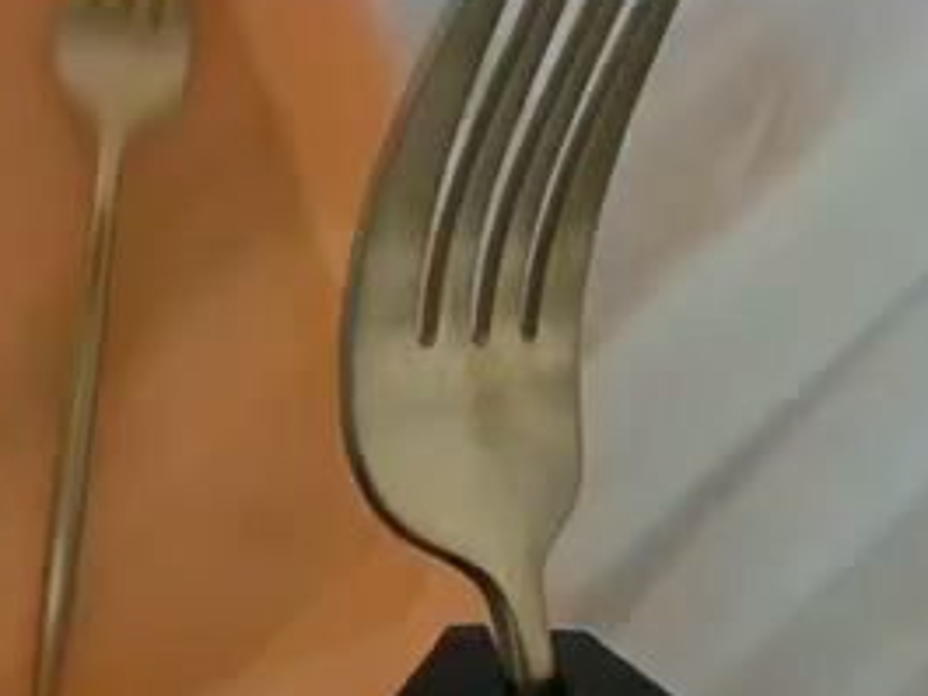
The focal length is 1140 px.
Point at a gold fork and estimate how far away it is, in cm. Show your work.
Location: (471, 257)
Opposite edges: (362, 218), (587, 271)
Span in the image = √((587 − 362)² + (271 − 218)²) = 231 px
Physical span ≈ 2.1 cm
Distance = focal length × physical span ÷ span in the image = 1140 × 2.1 ÷ 231 = 10.4 cm
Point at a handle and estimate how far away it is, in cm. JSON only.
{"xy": [75, 449], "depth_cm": 22.9}
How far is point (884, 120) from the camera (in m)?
0.25
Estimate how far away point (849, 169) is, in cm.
25.3
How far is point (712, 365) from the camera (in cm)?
26.0
